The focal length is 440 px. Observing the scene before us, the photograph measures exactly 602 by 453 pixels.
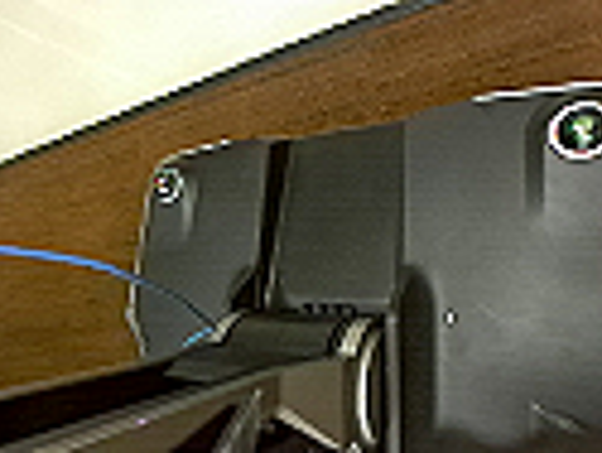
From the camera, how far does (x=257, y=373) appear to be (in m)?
0.314

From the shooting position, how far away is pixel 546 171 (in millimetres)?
399

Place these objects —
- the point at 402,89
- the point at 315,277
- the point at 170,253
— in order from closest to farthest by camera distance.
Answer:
1. the point at 315,277
2. the point at 170,253
3. the point at 402,89

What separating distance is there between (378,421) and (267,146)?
1.205 feet

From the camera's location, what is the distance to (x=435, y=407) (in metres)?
0.404

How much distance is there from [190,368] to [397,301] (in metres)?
0.211

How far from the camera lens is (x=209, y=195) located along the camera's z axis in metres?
0.628

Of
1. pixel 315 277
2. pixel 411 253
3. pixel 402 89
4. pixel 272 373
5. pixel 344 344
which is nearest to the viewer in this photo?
pixel 272 373

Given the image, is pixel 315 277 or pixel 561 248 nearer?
pixel 561 248

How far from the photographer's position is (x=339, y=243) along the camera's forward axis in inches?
21.13

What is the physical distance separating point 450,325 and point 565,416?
11.8 cm

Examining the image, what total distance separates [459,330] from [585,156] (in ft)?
0.648

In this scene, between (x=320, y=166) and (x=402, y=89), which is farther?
(x=402, y=89)

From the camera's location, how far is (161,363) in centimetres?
35.5

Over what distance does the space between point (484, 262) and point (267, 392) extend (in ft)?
0.797

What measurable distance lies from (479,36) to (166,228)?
0.589m

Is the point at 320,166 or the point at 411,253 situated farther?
the point at 320,166

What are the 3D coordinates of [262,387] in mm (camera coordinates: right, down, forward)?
(-26, 110, 298)

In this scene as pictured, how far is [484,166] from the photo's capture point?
0.430 meters

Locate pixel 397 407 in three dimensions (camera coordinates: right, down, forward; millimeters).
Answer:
(89, 166, 395)

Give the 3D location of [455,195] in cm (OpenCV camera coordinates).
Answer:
(15.9, -3.2, 43.9)

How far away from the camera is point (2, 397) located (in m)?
0.245

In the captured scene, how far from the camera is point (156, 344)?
624 mm
